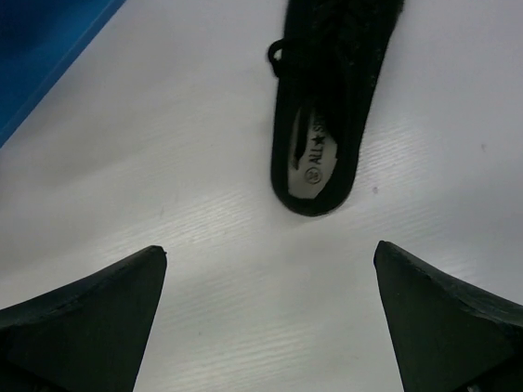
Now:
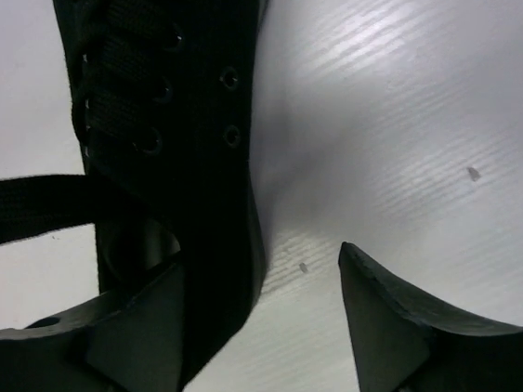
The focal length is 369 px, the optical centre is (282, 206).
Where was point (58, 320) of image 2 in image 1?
on the gripper
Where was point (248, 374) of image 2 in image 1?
[318, 268]
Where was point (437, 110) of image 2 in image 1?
[466, 108]
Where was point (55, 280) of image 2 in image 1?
[200, 175]
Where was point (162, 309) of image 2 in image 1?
on the gripper
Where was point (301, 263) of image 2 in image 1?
[374, 187]
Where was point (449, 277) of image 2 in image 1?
[465, 210]
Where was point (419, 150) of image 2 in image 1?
[455, 128]
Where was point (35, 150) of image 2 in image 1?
[224, 90]
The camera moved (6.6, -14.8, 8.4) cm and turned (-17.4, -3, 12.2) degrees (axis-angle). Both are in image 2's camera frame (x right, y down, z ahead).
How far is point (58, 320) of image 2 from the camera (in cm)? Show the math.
Same point in image 1: it moves with the camera, so can't triangulate
Depth ~ 7.7 cm
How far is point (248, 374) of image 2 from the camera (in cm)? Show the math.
Same point in image 1: (318, 268)
Lens distortion: small
Without the rotation = (318, 268) rotated by (17.4, 3, -12.2) degrees = (338, 145)
Disparity in y = 145 - 374 = -229 px
Pixels from centre = 145 - 206 = -61 px
Depth = (focal length * move down - pixels from centre * move ahead) / disparity = (369 * (-14.8) - (-61) * 8.4) / (-229) = (-5461.2 - (-512.4)) / (-229) = -4948.8 / (-229) = 21.6 cm
